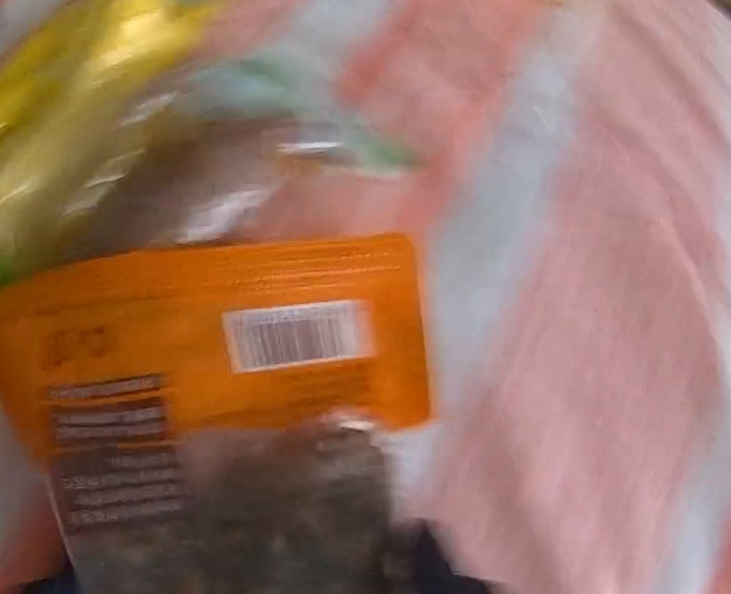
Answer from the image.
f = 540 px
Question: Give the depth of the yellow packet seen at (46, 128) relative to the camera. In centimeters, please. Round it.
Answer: 9cm

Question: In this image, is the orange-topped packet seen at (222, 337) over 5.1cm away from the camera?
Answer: Yes

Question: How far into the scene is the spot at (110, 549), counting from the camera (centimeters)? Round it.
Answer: 7cm

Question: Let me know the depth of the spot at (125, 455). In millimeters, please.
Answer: 70mm

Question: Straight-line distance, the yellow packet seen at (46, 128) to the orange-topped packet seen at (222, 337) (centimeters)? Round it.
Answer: 6cm

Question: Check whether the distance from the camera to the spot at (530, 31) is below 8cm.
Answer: No

